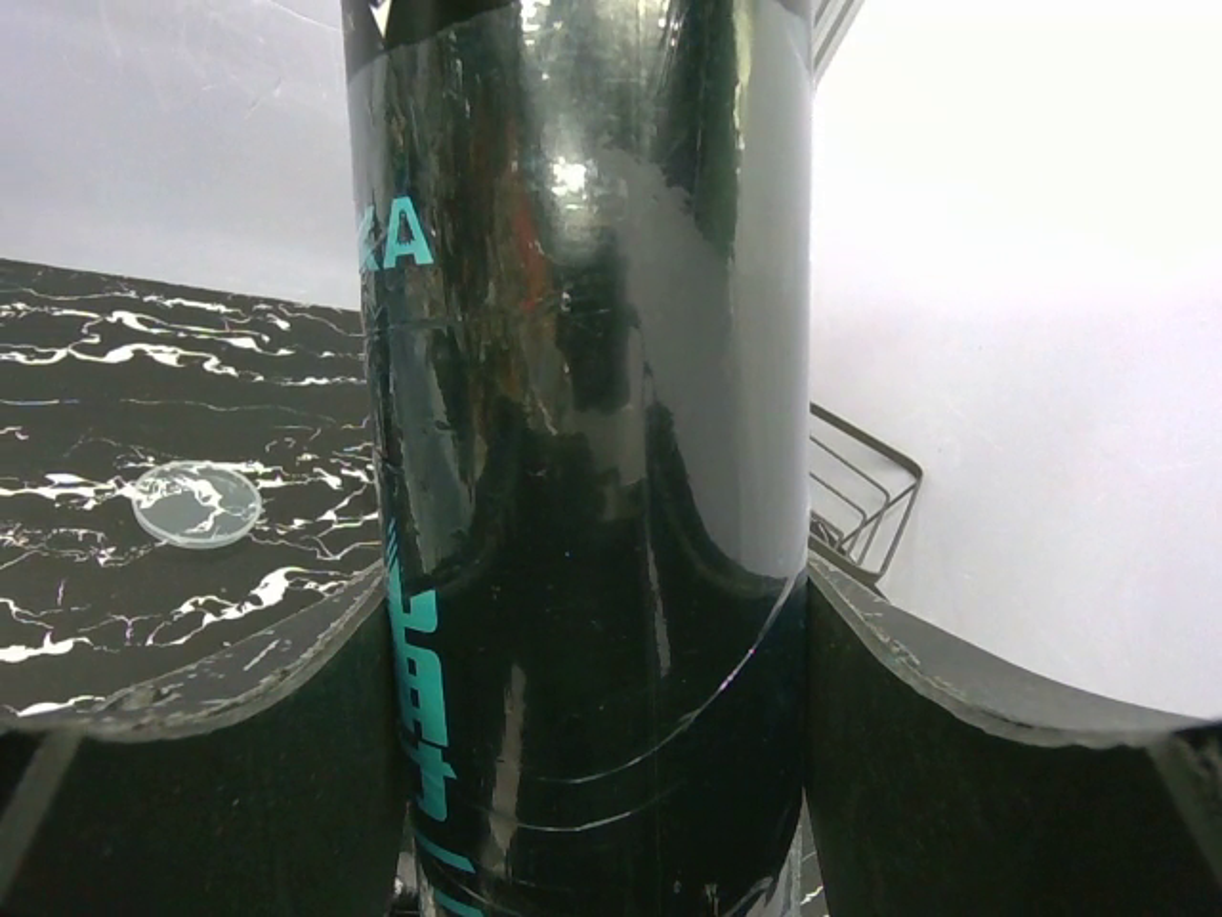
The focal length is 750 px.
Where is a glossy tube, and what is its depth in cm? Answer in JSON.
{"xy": [583, 170], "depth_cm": 8.8}
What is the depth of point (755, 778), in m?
0.11
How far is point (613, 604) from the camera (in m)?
0.10
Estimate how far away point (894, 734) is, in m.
0.09
